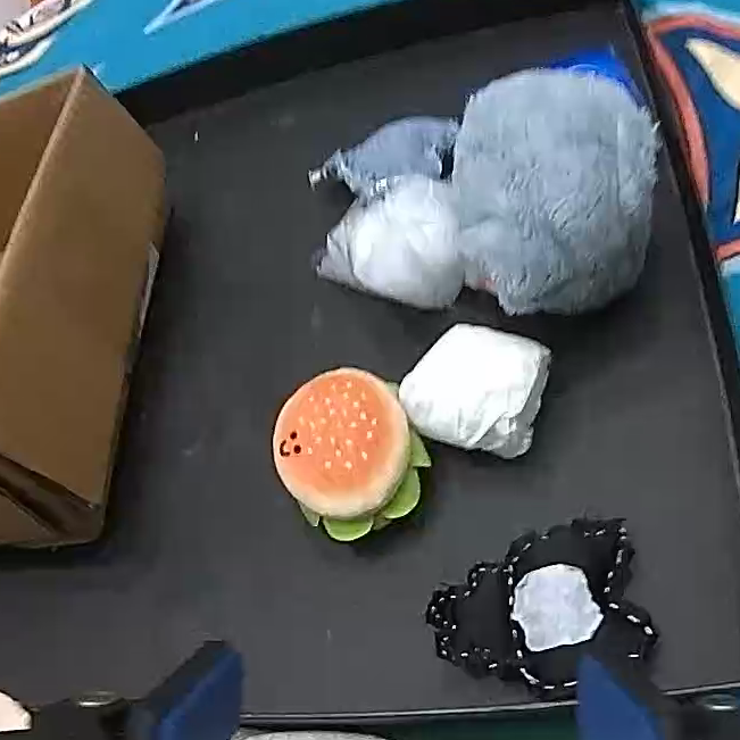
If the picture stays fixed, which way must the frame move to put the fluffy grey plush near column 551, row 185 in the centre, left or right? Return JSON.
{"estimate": "right"}

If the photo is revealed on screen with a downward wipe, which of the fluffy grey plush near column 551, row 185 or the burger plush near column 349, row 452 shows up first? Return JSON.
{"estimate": "the fluffy grey plush"}

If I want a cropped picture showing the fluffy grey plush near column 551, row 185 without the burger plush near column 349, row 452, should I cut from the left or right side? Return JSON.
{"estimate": "left"}

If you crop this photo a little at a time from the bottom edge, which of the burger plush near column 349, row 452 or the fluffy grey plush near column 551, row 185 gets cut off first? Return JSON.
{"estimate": "the burger plush"}

